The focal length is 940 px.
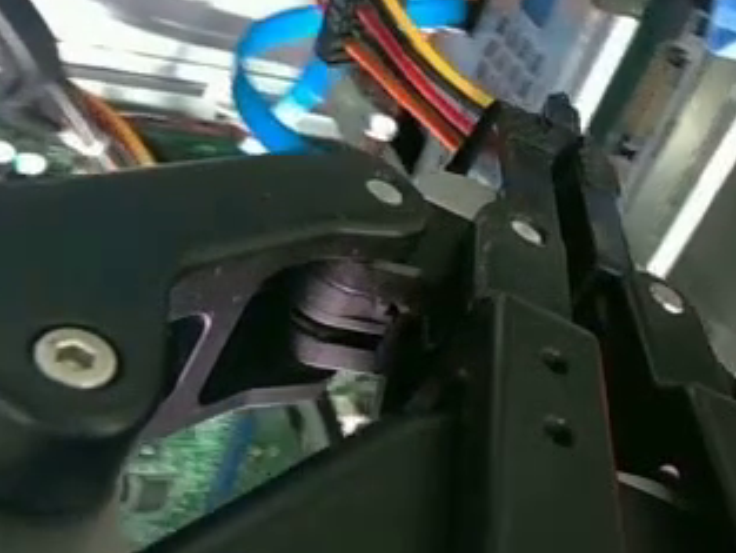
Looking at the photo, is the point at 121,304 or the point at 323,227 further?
the point at 323,227

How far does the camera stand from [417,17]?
0.222 m

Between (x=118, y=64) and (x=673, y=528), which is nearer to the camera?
(x=673, y=528)

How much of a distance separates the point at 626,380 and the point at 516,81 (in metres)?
0.125

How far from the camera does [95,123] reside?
0.247 m

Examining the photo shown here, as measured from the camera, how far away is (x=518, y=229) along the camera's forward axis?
0.118 m

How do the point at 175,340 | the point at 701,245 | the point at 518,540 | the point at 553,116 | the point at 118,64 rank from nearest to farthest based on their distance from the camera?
the point at 518,540
the point at 175,340
the point at 553,116
the point at 701,245
the point at 118,64

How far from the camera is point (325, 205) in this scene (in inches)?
4.09

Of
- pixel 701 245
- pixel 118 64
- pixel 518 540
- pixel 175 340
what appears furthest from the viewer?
pixel 118 64

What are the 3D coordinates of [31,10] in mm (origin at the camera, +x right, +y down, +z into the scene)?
(-62, -49, 178)

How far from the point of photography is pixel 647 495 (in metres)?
0.089

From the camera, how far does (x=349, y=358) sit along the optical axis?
11.3 cm

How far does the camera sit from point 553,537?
0.228ft

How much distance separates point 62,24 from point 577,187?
0.217 m

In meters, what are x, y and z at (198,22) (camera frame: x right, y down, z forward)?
(-0.056, -0.086, 0.317)

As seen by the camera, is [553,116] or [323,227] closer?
[323,227]

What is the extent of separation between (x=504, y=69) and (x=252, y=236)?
0.478 ft

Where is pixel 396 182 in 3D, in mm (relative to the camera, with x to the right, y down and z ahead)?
(4, -12, 115)

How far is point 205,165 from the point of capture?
0.332 feet

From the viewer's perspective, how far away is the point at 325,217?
102 mm

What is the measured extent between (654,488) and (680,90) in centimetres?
12.3

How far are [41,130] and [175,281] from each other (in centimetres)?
17.9

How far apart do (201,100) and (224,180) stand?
0.244 m
